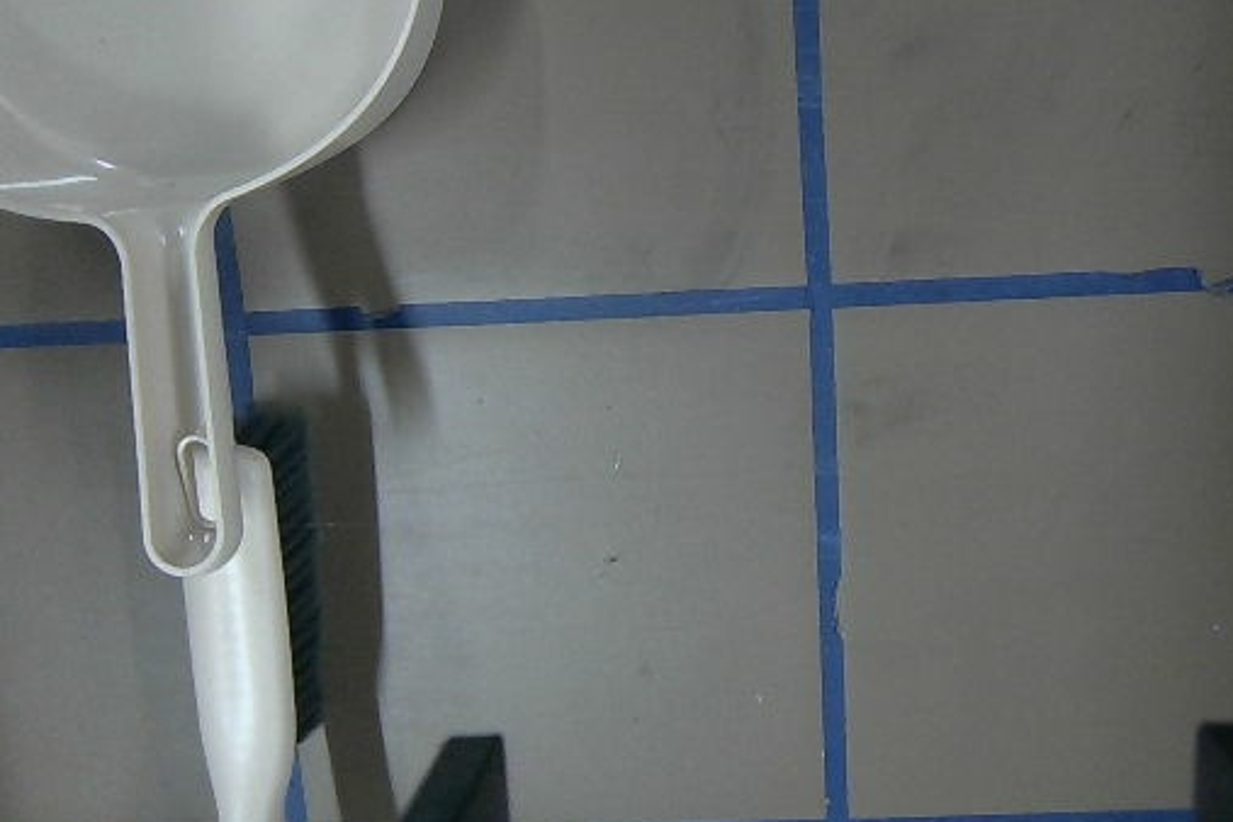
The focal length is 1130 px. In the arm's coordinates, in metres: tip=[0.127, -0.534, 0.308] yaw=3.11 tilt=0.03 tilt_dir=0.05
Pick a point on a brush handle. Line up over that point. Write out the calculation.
Brush handle: at (237, 604)
Spot straight below the gripper: (821, 413)
Offset right in the picture ≈ -0.221 m
Offset up in the picture ≈ -0.061 m
Picture right, in the arm's axes = (cos(yaw), sin(yaw)) = (cos(3.11), sin(3.11)) = (-1.000, 0.032)
Picture up, in the arm's axes = (-sin(yaw), cos(yaw)) = (-0.032, -1.000)
Move = offset right × picture right + offset up × picture up = -0.221 × (-1.000, 0.032) + (-0.061) × (-0.032, -1.000) = (0.223, 0.054) m
Target = tip + move = (0.127, -0.534) + (0.223, 0.054) = (0.350, -0.480) m
Length of the move = √(0.223² + 0.054²) = 0.229 m
Lined up already (within 0.02 m)? 0.229 ≥ 0.02, so no
